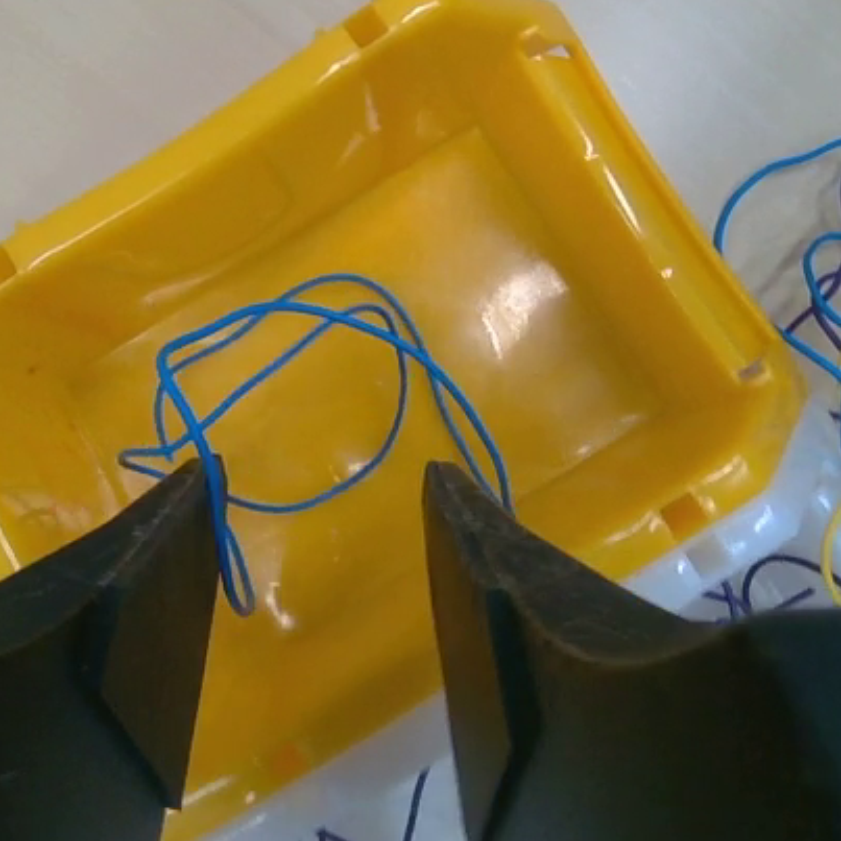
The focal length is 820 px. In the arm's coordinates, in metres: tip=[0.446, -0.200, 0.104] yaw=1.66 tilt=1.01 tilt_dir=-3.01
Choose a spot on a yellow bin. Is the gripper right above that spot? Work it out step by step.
Yellow bin: at (443, 153)
Spot straight below the gripper: (354, 475)
Gap right in the image ≈ 0.027 m
Gap up in the image ≈ 0.091 m
Image right, in the arm's axes = (cos(yaw), sin(yaw)) = (cos(1.66), sin(1.66)) = (-0.089, 0.996)
Image up, in the arm's axes = (-sin(yaw), cos(yaw)) = (-0.996, -0.089)
Move = gap right × image right + gap up × image up = 0.027 × (-0.089, 0.996) + 0.091 × (-0.996, -0.089) = (-0.093, 0.019) m
New position = tip + move = (0.446, -0.200) + (-0.093, 0.019) = (0.353, -0.181) m
Length of the move = √((-0.093)² + 0.019²) = 0.095 m
Lined up (within 0.02 m)? 0.095 ≥ 0.02, so no
